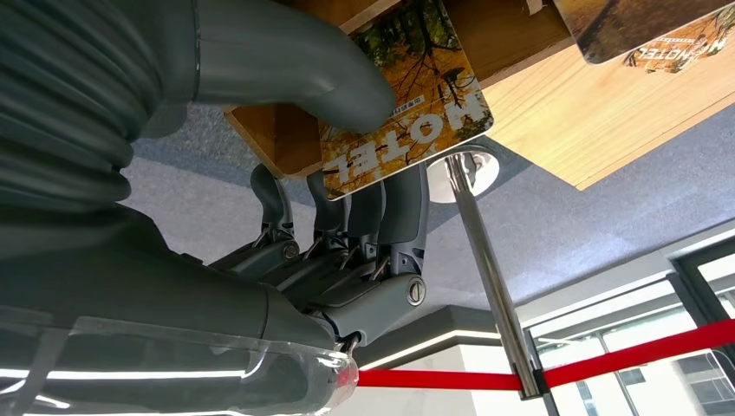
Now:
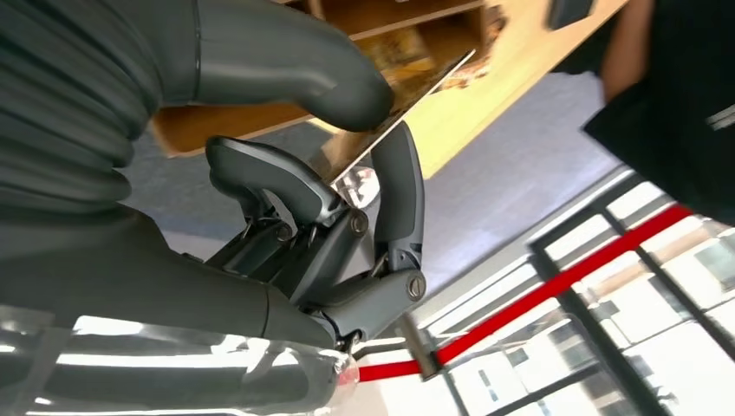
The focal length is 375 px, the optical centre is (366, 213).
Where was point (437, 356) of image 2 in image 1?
[543, 376]
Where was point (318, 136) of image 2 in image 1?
hidden
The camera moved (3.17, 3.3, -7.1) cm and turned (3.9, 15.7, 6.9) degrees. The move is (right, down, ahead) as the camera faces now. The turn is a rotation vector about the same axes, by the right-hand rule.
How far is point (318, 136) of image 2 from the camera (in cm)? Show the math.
In image 1: hidden, so can't triangulate
Estimated depth ≈ 133.7 cm
